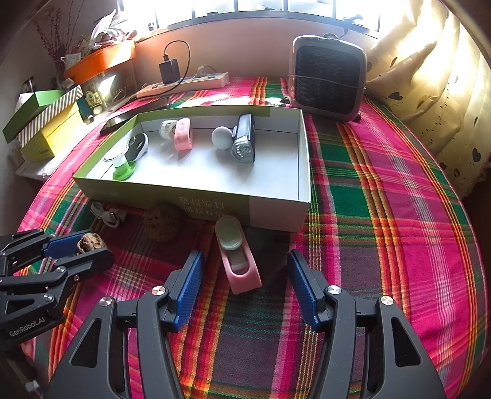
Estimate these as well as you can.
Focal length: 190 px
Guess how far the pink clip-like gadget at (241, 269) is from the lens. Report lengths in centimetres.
Roughly 11 centimetres
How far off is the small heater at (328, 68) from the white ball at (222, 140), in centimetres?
Roughly 19 centimetres
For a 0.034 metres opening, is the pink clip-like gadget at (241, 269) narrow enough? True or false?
True
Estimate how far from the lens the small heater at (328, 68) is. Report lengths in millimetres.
Roughly 194 millimetres
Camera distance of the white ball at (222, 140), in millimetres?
Roughly 196 millimetres
